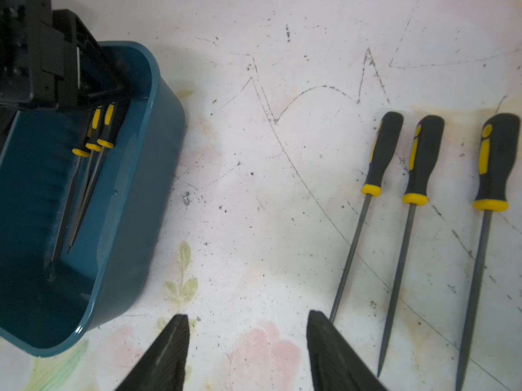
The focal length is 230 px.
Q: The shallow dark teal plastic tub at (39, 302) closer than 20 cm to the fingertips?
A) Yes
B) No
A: B
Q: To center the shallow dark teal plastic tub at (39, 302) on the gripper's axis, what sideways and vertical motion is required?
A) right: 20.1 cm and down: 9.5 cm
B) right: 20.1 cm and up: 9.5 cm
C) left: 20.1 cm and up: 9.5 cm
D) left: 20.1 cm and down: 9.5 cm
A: D
